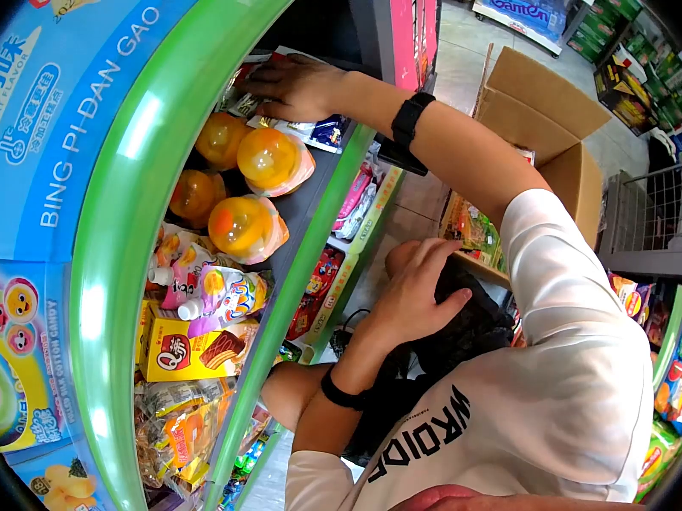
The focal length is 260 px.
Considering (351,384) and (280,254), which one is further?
(280,254)

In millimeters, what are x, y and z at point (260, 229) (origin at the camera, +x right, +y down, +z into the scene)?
(-93, -31, 295)

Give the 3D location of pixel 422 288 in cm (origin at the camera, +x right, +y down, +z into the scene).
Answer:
(9.5, 3.8, 29.4)

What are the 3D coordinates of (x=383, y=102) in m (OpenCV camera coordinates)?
(0.048, -0.171, 0.255)

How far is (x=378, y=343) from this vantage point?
30.1 cm

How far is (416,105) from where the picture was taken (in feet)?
0.750

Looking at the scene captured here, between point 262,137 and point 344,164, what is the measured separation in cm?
13.1

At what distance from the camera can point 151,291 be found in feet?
0.867

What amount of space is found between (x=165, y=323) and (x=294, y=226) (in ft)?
0.717

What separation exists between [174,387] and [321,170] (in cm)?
36.4

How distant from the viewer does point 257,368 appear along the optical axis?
0.381 metres

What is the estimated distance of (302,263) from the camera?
0.374 meters

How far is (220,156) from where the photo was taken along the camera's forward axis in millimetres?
309

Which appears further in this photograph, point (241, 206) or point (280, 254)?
point (280, 254)

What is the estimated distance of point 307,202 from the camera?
0.365 meters

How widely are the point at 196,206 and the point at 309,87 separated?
219 millimetres

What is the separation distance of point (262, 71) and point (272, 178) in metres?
0.201

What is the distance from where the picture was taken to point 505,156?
0.662ft

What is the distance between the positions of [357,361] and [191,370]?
223 millimetres

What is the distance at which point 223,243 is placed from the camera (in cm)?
27.8
